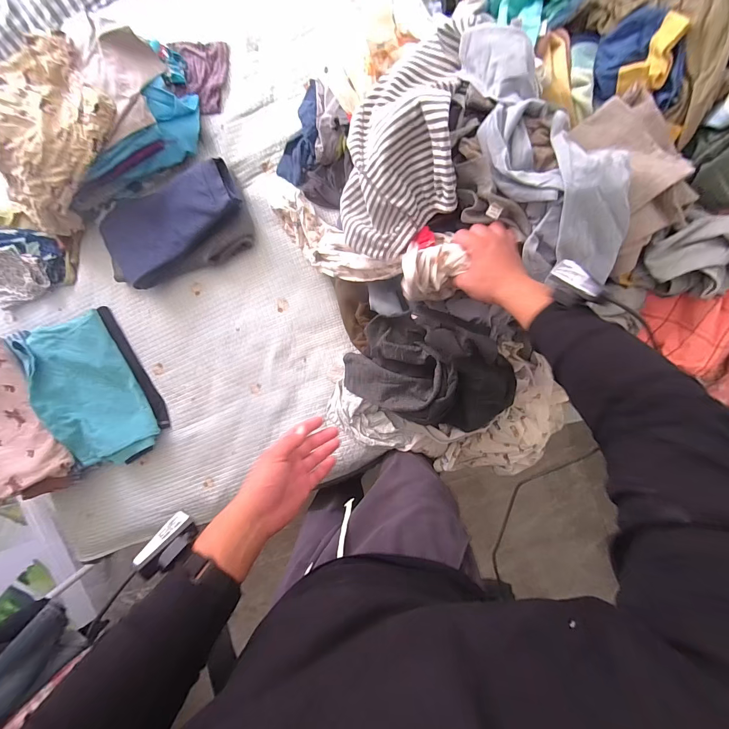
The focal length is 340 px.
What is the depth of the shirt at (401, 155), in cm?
57.3
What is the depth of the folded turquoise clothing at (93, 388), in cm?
91.4
